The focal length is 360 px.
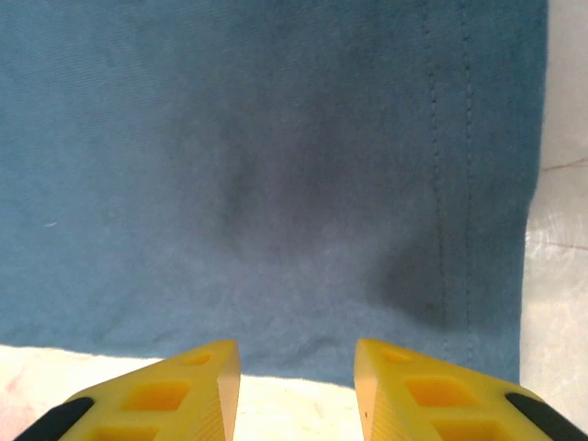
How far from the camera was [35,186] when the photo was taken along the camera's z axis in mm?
126

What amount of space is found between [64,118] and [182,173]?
0.040 metres

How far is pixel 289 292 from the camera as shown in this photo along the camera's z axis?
114mm

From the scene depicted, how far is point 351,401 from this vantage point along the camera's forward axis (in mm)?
132

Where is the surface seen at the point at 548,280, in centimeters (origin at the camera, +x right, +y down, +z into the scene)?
(6.3, 1.4, 8.7)

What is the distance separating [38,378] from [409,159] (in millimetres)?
243

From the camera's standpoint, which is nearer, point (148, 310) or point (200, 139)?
point (200, 139)

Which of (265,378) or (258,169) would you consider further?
(265,378)

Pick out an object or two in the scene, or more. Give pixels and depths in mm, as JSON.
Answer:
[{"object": "hem", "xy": [277, 359], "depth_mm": 133}]

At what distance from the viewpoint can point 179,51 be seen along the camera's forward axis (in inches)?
3.39

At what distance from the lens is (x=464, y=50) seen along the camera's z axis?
0.226 ft

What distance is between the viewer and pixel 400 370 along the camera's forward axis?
0.071 metres

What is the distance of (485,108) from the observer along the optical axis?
0.073m

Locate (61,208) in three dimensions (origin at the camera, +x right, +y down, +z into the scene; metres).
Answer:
(-0.082, -0.005, 0.128)

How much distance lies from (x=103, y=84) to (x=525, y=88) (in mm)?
101

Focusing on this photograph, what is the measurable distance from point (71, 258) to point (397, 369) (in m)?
0.129

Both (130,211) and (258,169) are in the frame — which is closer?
(258,169)

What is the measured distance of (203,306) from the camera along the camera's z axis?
130 millimetres
